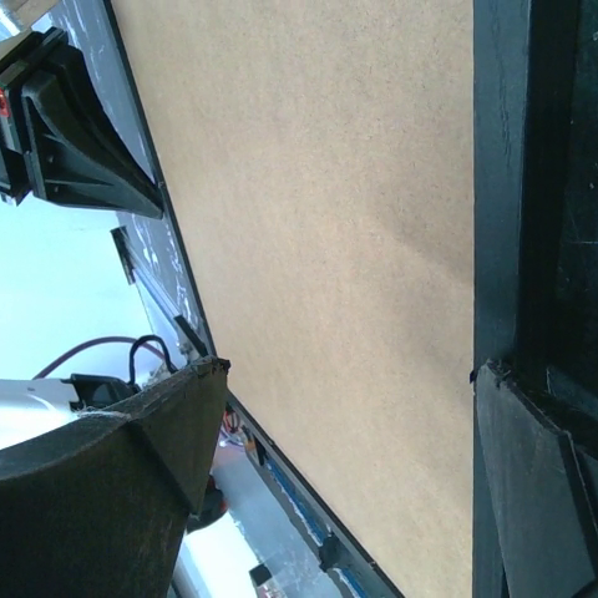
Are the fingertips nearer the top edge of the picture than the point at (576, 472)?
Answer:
Yes
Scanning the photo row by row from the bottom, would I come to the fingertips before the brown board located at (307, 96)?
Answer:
Yes
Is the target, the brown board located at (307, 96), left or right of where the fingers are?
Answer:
Left
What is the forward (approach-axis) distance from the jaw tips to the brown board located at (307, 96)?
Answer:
0.097 m
